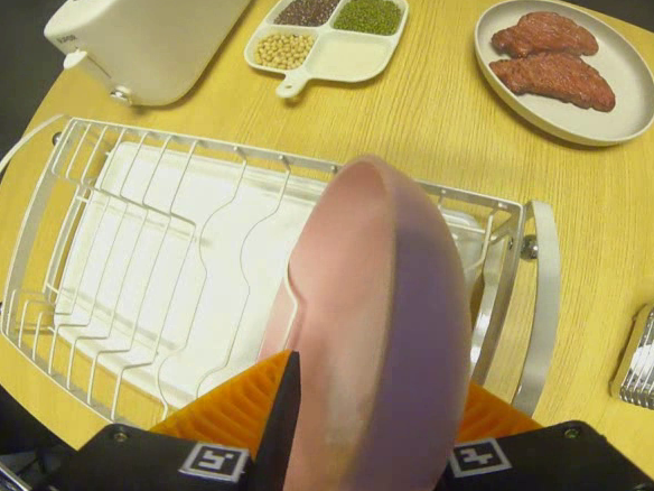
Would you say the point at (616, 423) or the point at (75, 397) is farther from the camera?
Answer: the point at (75, 397)
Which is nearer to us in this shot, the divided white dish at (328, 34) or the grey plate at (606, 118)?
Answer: the grey plate
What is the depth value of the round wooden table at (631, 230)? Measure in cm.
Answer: 22.6 cm
